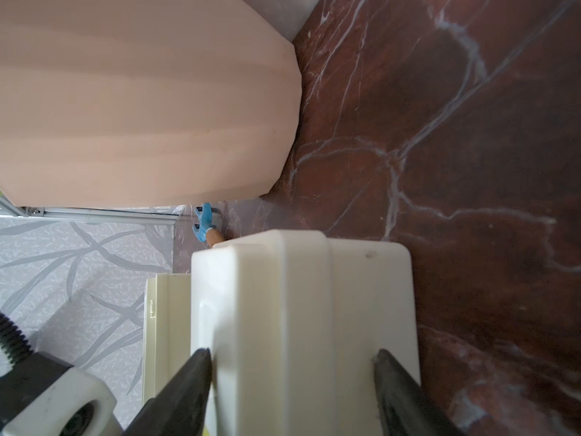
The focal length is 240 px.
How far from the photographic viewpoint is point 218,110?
6.34 inches

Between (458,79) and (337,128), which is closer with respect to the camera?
(458,79)

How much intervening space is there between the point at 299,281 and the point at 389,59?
0.429 ft

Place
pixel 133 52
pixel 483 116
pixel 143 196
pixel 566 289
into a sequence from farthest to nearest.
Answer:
pixel 143 196
pixel 133 52
pixel 483 116
pixel 566 289

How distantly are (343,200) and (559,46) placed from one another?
0.351ft

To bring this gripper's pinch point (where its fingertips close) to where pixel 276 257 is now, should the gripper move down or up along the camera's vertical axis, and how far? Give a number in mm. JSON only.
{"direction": "up", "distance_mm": 40}

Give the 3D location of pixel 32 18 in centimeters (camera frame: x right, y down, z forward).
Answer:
(-11.3, -8.1, 10.7)

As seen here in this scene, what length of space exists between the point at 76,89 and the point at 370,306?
0.542 feet

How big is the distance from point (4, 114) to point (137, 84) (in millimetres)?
58

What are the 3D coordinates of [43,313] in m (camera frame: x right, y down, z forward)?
(-0.694, 0.250, 0.682)

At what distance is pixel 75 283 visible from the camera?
0.730m

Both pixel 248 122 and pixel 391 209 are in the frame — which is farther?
pixel 248 122

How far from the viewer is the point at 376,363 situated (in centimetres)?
9.2

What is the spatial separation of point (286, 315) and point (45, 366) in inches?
5.41

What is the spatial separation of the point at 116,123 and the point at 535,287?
20.0 centimetres

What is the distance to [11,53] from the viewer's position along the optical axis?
0.105 m

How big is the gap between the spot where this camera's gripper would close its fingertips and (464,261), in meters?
0.081

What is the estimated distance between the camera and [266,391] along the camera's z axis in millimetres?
72

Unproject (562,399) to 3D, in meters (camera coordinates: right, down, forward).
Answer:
(0.086, 0.053, 0.078)

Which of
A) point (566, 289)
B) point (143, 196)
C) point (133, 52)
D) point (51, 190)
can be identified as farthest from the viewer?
point (143, 196)

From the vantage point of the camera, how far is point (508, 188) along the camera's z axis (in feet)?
0.301

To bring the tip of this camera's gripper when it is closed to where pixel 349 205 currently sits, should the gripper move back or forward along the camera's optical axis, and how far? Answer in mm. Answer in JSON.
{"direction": "forward", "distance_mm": 64}

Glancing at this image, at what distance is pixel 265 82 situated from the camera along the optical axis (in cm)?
17.8

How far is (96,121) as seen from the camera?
130mm

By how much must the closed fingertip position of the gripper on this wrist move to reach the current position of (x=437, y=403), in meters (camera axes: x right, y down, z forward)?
(0.065, 0.025, 0.013)

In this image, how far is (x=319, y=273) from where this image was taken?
8.1 centimetres
